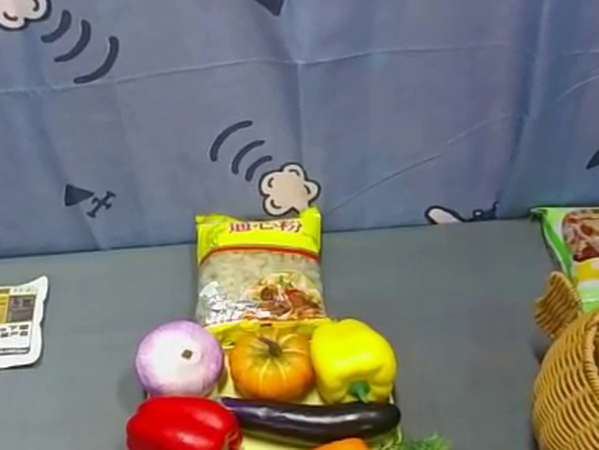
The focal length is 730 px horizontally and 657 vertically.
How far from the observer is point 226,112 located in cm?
76.4

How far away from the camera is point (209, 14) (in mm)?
688

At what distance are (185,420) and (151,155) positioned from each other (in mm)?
335

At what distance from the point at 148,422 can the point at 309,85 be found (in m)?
0.395

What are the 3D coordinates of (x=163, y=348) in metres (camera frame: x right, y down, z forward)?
(-0.121, 0.121, 0.642)

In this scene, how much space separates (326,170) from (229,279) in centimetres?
17.9

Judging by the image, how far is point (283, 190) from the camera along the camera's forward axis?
839 mm

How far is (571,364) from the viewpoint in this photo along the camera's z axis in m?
0.561

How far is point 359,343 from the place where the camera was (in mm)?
648

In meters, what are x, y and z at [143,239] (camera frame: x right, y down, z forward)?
(-0.184, 0.019, 0.854)

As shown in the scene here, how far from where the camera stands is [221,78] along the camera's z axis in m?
0.734

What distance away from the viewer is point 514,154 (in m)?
0.815

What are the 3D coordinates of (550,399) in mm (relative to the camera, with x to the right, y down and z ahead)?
(197, 152, 573)

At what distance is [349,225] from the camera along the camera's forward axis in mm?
863

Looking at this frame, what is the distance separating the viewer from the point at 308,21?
0.704 m
